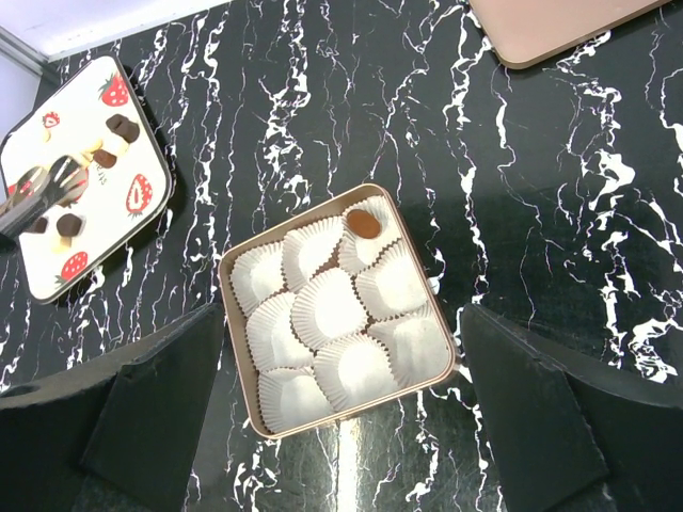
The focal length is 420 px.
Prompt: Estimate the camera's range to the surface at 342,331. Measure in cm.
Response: 38.3 cm.

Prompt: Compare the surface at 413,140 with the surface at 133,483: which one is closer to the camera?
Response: The surface at 133,483 is closest.

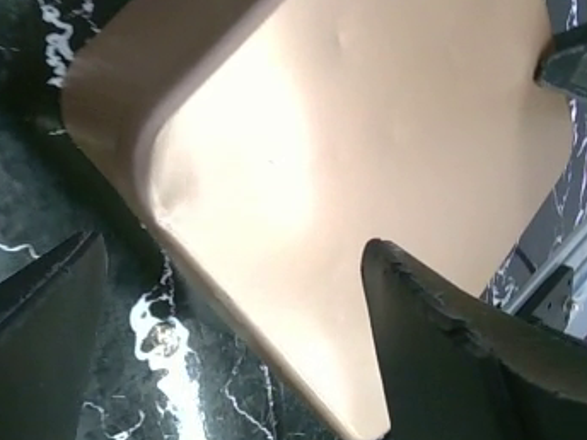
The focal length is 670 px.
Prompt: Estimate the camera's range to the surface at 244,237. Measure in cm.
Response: 19.6 cm.

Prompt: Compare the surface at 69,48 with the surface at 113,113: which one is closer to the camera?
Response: The surface at 113,113 is closest.

